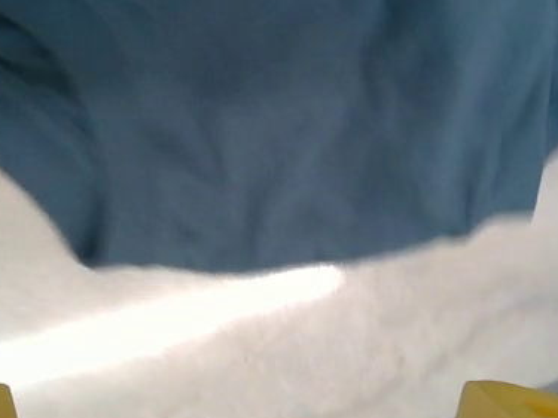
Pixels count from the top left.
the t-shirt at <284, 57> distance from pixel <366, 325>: 11.7 cm
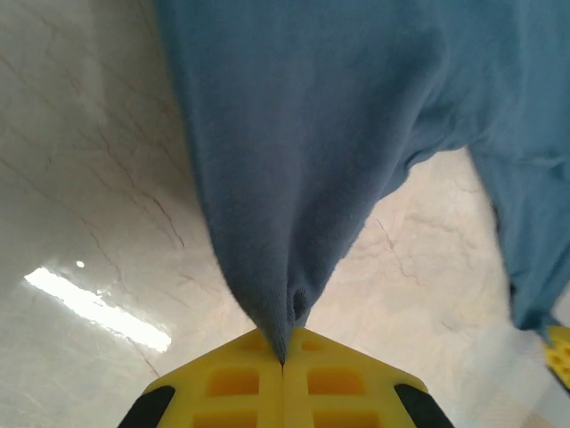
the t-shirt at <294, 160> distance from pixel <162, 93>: 5.2 cm
